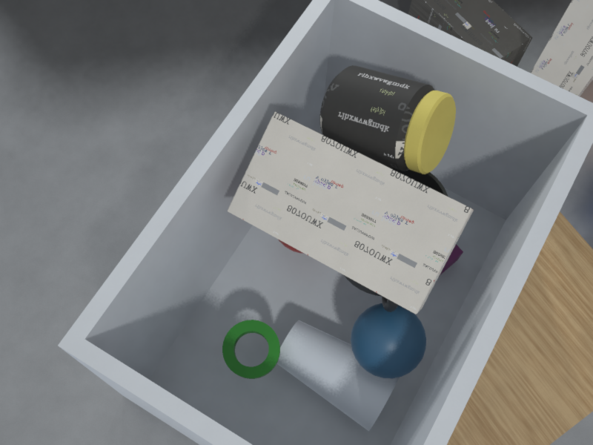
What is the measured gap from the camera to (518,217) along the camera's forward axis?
64.9 centimetres

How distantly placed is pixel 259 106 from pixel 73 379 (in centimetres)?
33.5

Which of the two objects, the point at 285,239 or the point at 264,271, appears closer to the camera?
the point at 285,239

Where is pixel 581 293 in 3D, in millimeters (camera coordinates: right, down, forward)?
(301, 75, 735)

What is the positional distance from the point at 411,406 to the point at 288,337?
0.140 meters

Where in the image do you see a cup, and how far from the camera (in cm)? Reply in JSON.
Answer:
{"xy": [334, 373], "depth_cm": 63.3}

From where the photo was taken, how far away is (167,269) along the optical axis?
1.860ft

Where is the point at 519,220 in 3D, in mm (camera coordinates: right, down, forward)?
(200, -2, 624)

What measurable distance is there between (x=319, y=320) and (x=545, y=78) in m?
0.340

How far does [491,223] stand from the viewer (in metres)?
0.760

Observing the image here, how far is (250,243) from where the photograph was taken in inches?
29.28

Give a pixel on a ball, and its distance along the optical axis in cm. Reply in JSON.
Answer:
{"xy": [388, 341], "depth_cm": 58.8}

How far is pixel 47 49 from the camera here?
837mm

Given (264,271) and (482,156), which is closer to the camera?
(482,156)

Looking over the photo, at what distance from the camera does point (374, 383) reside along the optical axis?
62.6 centimetres

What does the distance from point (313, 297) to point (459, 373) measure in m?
0.263

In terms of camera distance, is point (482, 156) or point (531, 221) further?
point (482, 156)

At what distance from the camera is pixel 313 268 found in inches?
28.93

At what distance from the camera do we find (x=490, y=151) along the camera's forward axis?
2.209ft
